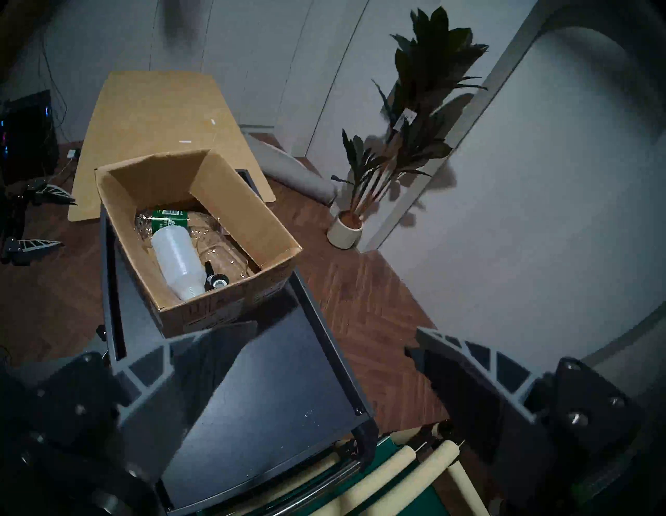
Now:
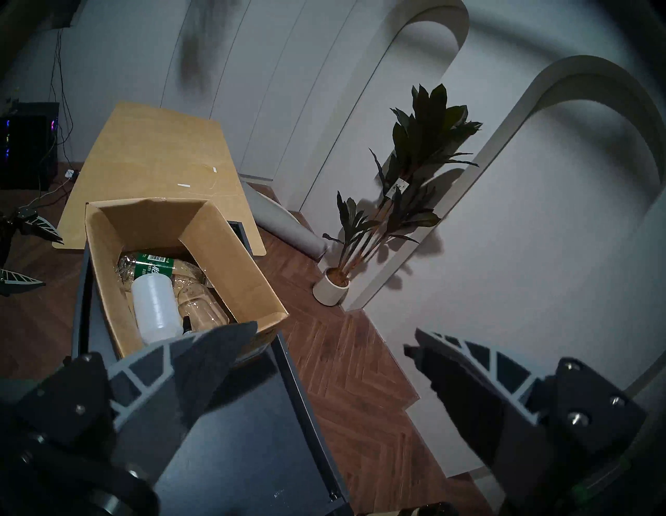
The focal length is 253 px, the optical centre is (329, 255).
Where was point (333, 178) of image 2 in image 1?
[336, 117]
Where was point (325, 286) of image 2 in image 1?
[339, 230]
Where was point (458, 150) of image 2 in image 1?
[466, 74]
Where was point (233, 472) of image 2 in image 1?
[266, 397]
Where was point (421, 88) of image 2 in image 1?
[419, 11]
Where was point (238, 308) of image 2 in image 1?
[255, 250]
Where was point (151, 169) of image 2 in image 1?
[151, 131]
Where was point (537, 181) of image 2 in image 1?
[549, 105]
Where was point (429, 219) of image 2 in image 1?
[440, 149]
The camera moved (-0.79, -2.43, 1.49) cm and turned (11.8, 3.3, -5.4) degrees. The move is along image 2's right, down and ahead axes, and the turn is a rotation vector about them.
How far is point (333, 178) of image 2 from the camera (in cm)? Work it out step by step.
Same point in image 1: (336, 117)
Lens distortion: small
Without the rotation = (336, 117) rotated by (-11.8, -3.3, 5.4) degrees = (331, 179)
Parallax in x = 331 - 333 = -2 px, too small to triangulate
Depth ≈ 246.5 cm
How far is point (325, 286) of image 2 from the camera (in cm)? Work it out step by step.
Same point in image 1: (339, 230)
Lens distortion: small
Without the rotation = (339, 230) rotated by (-11.8, -3.3, 5.4) degrees = (324, 283)
Parallax in y = 283 - 286 = -3 px, too small to triangulate
Depth ≈ 186.3 cm
